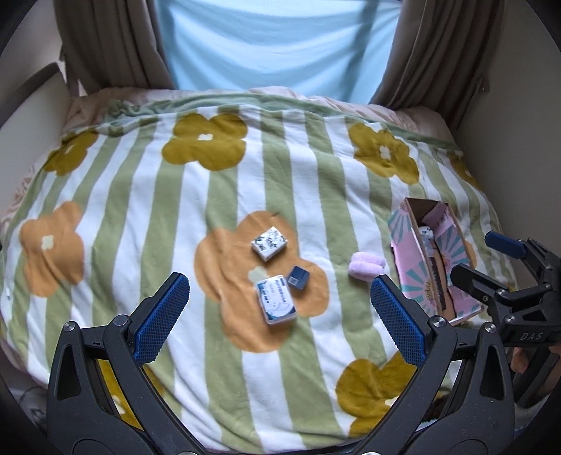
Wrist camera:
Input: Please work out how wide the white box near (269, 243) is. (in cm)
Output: 6.6 cm
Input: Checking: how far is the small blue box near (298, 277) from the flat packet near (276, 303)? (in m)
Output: 0.067 m
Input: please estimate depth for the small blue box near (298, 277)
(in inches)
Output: 15.7 in
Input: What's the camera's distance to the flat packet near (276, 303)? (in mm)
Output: 364 mm
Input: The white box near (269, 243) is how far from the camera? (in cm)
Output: 44.2 cm
